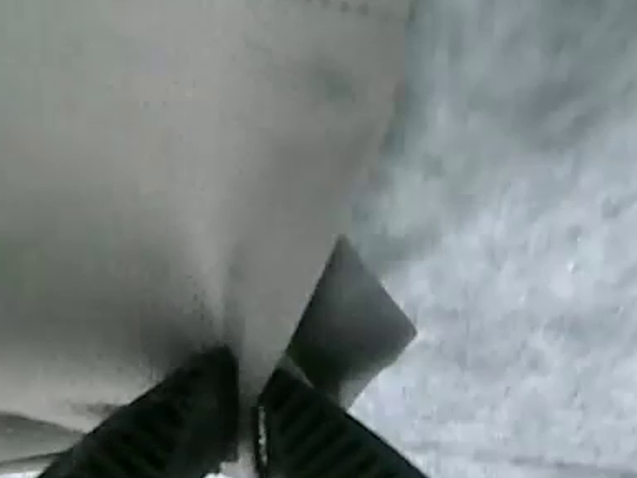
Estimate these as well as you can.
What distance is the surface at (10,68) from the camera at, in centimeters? 10.7 centimeters.
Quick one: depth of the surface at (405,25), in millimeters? Estimated at 109 millimeters.
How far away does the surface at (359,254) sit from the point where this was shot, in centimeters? About 14.1 centimeters from the camera.
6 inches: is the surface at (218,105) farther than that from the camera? no
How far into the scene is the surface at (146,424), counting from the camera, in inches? About 4.4 inches.
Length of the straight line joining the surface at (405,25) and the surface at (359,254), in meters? approx 0.046 meters
